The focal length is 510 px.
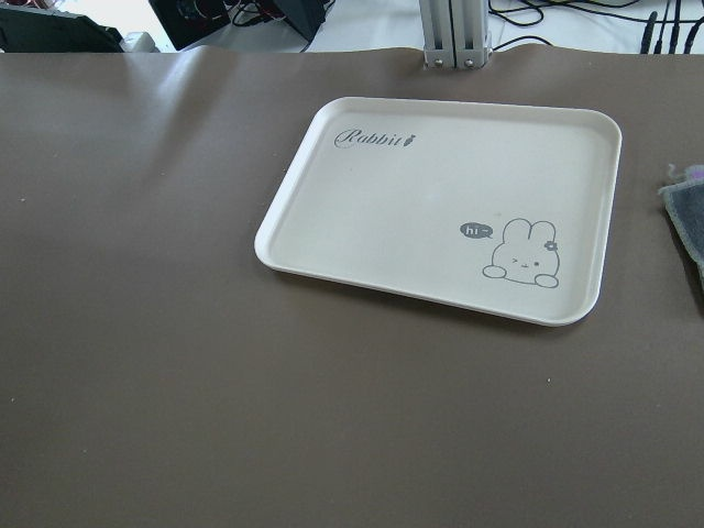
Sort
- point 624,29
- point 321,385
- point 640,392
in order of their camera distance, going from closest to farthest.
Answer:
point 640,392 < point 321,385 < point 624,29

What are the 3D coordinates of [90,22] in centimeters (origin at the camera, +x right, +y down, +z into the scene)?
(-39.3, -35.9, 75.8)

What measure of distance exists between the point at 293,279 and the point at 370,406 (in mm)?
143

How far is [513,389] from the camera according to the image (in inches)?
14.81

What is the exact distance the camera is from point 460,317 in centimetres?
41.6

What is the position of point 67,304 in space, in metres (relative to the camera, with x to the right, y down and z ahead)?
(-0.300, 0.044, 0.533)

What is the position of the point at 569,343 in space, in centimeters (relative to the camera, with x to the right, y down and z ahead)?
(16.3, 6.1, 38.3)

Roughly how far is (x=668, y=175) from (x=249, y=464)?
422 millimetres

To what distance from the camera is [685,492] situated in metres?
0.319

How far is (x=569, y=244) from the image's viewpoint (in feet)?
1.384

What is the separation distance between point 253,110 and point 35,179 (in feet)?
0.995

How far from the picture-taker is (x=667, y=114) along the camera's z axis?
0.464 meters

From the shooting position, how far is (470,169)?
0.487 meters

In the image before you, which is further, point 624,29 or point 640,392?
point 624,29

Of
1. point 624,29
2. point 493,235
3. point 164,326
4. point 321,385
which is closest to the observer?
point 321,385

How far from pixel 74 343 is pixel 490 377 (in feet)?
1.306

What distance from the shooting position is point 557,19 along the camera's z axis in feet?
2.329

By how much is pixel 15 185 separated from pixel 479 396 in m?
0.638

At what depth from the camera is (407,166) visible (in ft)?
1.670

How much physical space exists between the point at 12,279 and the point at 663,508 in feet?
2.128

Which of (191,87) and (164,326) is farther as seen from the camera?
(191,87)

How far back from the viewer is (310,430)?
0.399 meters
